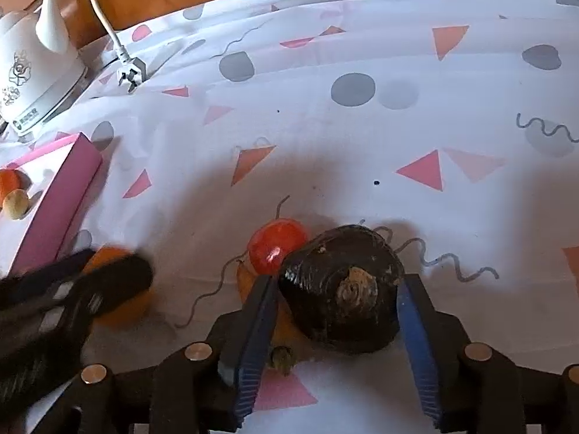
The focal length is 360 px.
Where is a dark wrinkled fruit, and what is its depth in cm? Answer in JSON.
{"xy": [339, 284], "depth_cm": 12.2}
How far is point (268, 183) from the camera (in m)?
0.20
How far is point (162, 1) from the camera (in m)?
0.39
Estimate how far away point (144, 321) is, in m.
0.15
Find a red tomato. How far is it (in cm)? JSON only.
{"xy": [281, 236], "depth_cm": 14.5}
